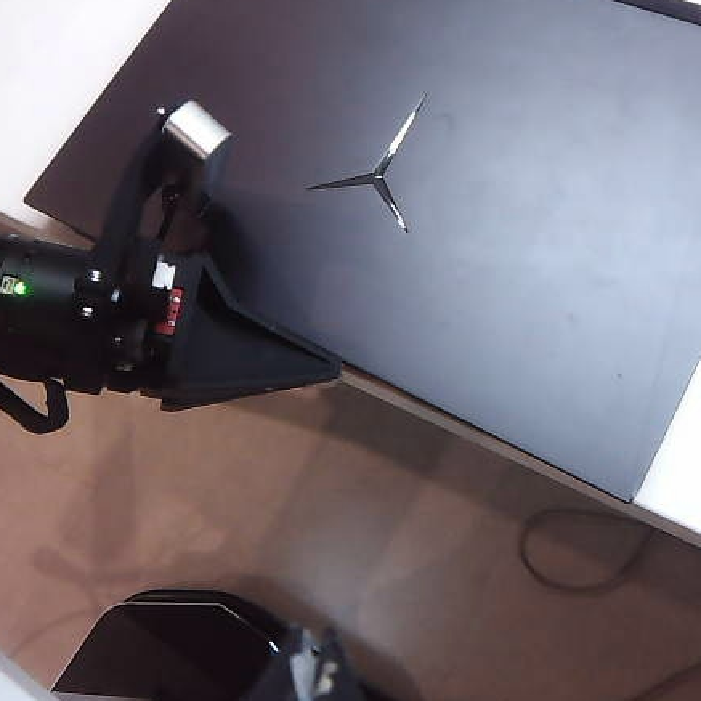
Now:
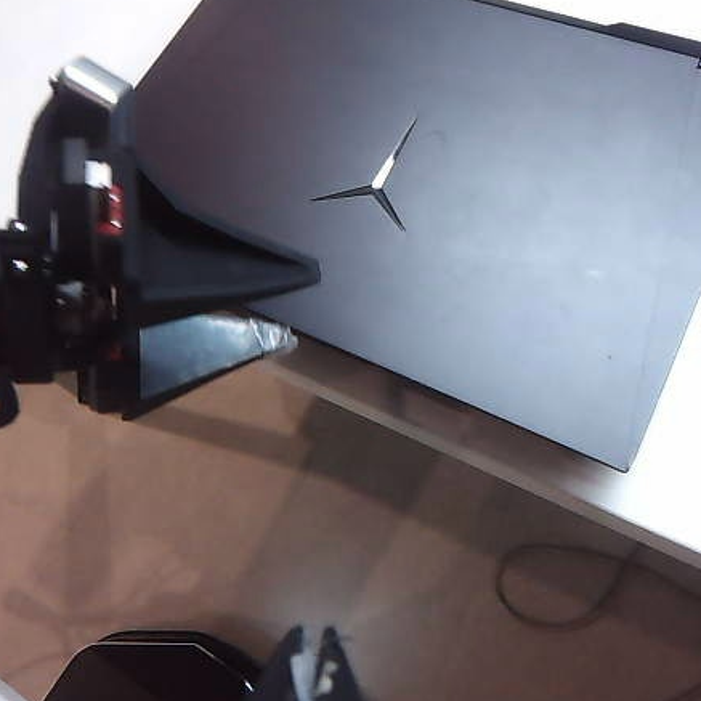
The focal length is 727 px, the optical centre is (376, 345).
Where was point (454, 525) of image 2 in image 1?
[477, 489]
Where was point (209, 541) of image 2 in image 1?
[232, 502]
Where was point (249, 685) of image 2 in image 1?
[274, 646]
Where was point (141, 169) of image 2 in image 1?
moved
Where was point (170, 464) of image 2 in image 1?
[193, 426]
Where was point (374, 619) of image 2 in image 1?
[397, 581]
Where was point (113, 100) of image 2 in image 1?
moved
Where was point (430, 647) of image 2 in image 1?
[452, 609]
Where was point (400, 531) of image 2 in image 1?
[422, 495]
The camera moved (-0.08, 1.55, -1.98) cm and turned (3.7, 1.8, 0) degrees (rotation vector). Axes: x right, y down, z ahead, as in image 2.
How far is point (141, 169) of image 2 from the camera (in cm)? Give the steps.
Same point in image 1: it moved, so can't triangulate
Depth by eye: about 25.9 cm
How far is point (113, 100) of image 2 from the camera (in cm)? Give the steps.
Same point in image 1: it moved, so can't triangulate
Depth by eye: about 30.0 cm
